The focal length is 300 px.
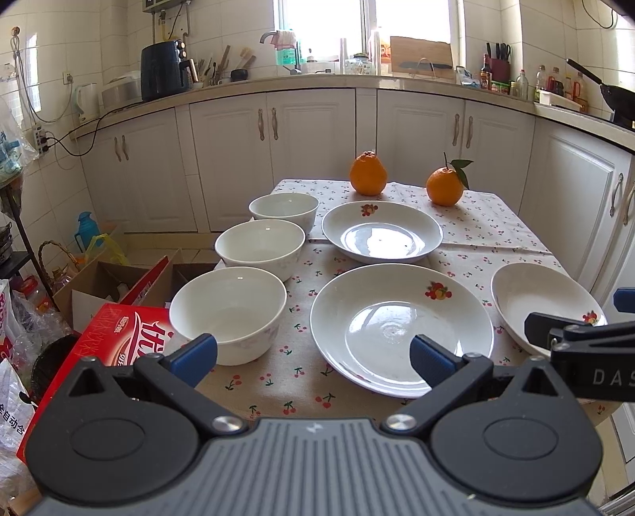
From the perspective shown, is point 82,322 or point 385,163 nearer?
point 82,322

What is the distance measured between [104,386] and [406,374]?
0.793 ft

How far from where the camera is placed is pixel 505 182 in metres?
1.14

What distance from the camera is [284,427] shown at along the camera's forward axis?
0.186 ft

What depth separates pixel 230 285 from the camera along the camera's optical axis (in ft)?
1.00

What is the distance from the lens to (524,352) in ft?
0.83

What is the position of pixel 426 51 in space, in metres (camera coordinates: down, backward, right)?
(-1.185, -1.219, 0.611)

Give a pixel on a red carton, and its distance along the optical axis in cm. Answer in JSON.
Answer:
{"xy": [119, 334], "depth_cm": 47.6}

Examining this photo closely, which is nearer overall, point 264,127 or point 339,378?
point 339,378

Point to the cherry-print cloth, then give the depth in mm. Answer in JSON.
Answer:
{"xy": [488, 222], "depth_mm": 523}

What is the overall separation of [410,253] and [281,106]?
998mm

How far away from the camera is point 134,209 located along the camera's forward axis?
4.852ft

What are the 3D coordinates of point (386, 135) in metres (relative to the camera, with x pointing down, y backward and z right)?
(-0.553, -1.135, 0.302)

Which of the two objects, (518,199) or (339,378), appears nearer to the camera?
(339,378)

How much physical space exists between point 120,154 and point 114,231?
44.9 cm

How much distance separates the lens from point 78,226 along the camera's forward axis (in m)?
1.35

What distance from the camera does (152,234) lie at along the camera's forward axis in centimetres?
154.7

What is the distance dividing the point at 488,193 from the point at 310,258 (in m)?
0.55

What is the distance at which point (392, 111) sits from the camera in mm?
1071
